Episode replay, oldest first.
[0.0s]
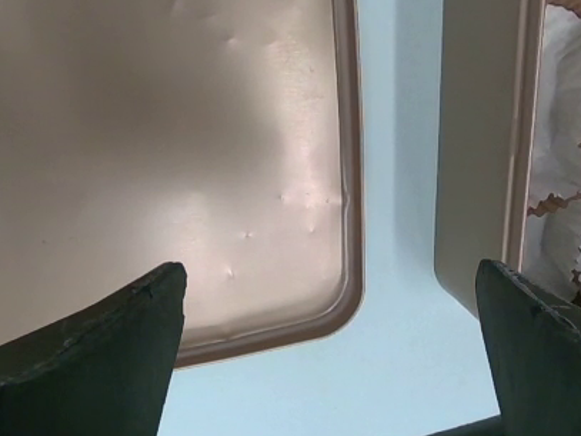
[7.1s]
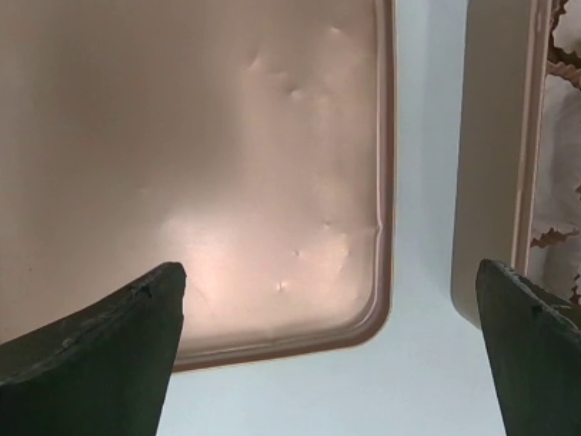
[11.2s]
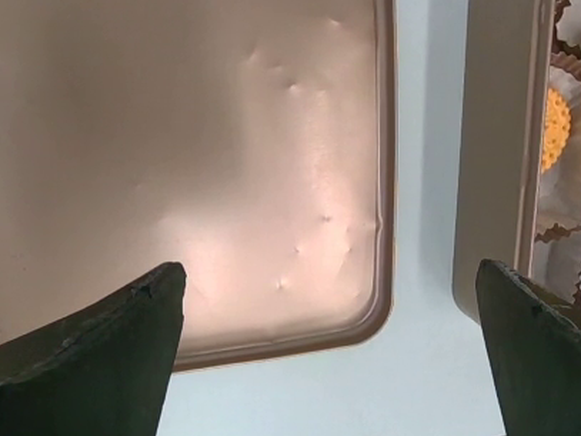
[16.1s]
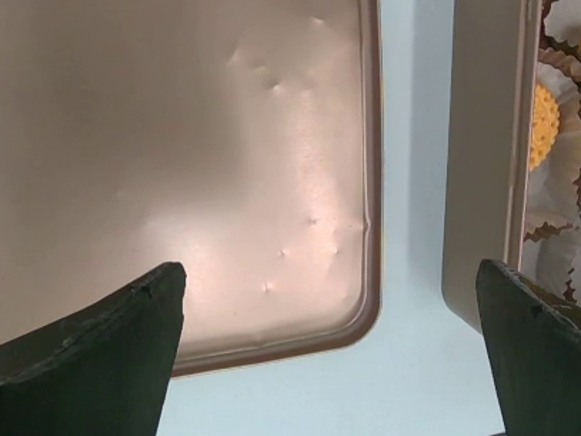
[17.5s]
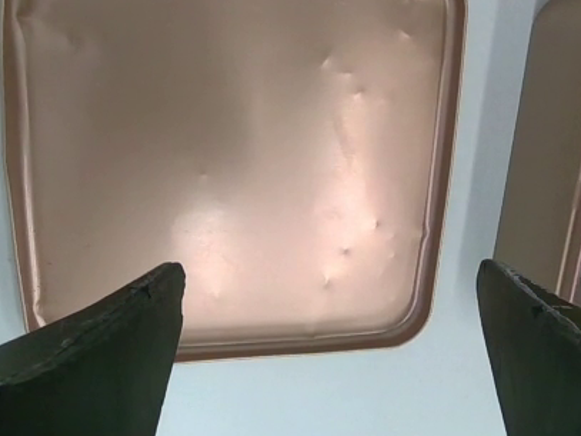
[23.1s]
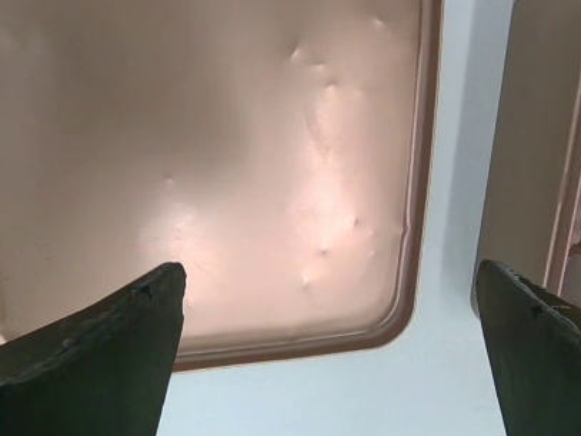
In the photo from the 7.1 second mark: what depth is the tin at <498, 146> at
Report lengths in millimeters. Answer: 242
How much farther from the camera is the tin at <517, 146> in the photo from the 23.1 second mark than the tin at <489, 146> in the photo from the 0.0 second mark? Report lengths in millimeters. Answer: 50
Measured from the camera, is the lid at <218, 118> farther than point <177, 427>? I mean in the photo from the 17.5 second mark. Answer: no
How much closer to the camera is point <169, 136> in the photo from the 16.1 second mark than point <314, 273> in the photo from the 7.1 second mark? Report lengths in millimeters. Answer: 38
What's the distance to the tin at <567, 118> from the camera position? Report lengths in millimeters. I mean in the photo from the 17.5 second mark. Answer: 237
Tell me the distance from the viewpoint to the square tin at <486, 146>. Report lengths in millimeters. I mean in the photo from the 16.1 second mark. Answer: 236
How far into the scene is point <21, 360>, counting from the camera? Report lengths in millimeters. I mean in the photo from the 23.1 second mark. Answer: 87
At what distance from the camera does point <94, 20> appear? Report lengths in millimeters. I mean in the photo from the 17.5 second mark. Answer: 223
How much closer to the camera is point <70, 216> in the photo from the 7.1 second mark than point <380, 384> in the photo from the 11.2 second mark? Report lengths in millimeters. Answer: 51
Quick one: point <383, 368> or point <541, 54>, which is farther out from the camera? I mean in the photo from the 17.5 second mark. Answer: point <383, 368>
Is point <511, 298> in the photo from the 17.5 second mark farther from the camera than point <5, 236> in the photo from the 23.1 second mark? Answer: no
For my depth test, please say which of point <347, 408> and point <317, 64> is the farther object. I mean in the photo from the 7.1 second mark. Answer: point <347, 408>
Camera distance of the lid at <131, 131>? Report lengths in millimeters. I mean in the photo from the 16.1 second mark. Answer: 232
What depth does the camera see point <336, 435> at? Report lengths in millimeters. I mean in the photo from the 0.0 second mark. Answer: 276
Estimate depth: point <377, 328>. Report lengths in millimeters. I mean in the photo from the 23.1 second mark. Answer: 279
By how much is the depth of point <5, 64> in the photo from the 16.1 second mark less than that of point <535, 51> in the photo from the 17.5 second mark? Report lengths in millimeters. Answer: 43
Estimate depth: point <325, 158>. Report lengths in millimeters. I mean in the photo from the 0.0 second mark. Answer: 224
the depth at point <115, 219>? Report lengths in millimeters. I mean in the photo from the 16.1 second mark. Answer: 240
